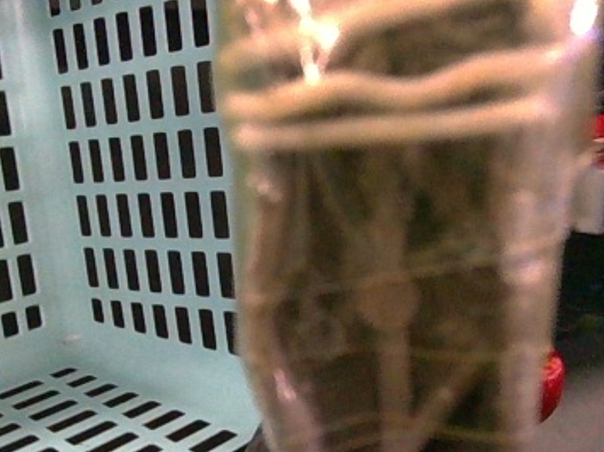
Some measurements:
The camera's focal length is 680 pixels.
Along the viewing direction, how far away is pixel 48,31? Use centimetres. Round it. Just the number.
33
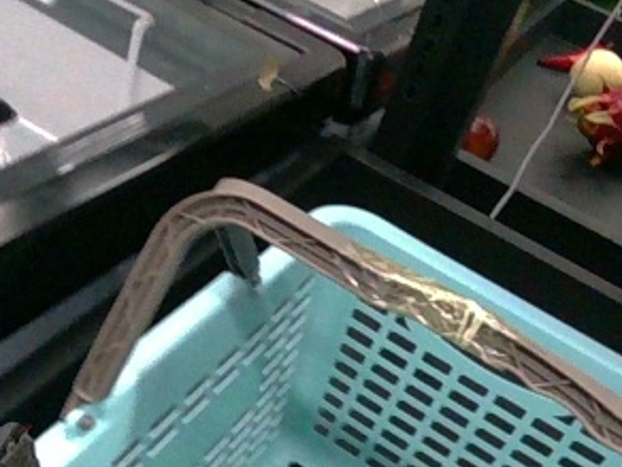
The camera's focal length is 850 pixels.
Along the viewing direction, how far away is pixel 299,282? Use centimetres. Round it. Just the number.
55
